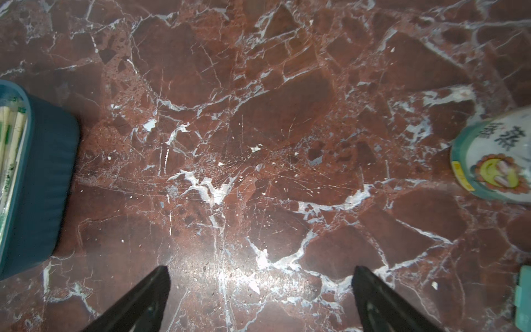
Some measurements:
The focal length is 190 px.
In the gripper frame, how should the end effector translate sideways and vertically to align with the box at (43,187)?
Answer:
left 278 mm, down 40 mm
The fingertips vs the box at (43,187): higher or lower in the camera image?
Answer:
lower
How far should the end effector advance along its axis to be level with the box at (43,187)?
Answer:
137 mm
